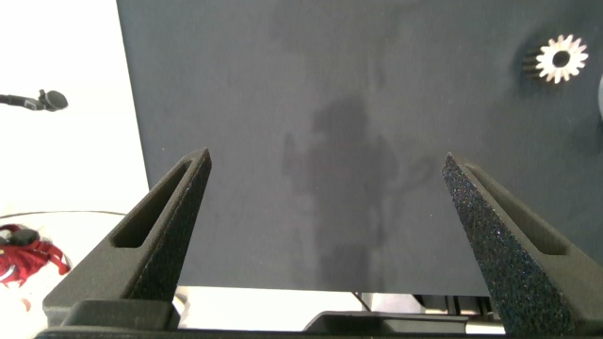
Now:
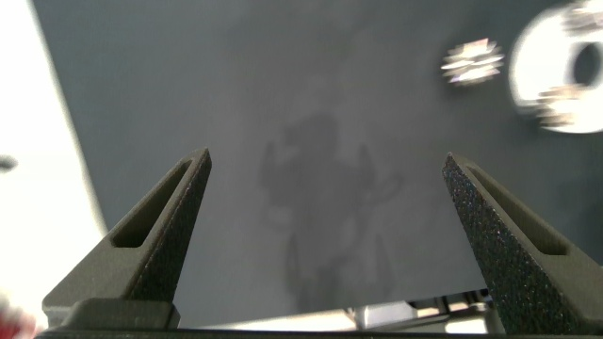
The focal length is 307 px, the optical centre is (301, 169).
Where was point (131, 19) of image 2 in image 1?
out of view
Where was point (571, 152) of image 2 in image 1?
out of view
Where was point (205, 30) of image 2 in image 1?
out of view
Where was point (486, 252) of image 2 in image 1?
on the gripper
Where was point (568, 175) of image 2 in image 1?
out of view
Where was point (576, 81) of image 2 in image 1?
out of view
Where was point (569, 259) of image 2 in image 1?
on the gripper
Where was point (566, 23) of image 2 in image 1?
out of view
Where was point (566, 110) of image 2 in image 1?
out of view
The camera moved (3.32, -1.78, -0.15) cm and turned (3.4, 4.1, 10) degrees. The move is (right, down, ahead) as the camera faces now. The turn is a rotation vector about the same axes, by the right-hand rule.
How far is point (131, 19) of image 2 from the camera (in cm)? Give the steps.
Match in image 1: out of view, so can't triangulate
Estimated depth ≈ 33.3 cm
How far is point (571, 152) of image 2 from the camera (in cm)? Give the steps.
Match in image 1: out of view, so can't triangulate
Estimated depth ≈ 34.4 cm
